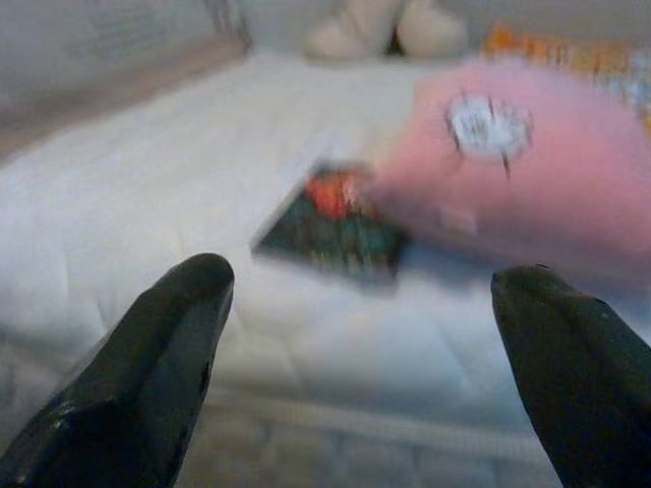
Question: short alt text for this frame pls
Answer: Gripper facing items on a mattress

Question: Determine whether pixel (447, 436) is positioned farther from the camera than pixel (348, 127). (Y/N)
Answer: N

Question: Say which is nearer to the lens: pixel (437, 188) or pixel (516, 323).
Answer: pixel (516, 323)

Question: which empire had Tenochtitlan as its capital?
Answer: Tenochtitlan was the capital of the Aztec Empire.

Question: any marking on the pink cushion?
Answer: Yes, it has a white roundish patch with thin dark lines around it.

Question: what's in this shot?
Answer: A blurry view between two black gripper fingers of a white mattress with a pink cushion and a dark, flat, book-like item with a red patch on it.

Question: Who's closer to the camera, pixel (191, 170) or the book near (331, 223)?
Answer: the book near (331, 223)

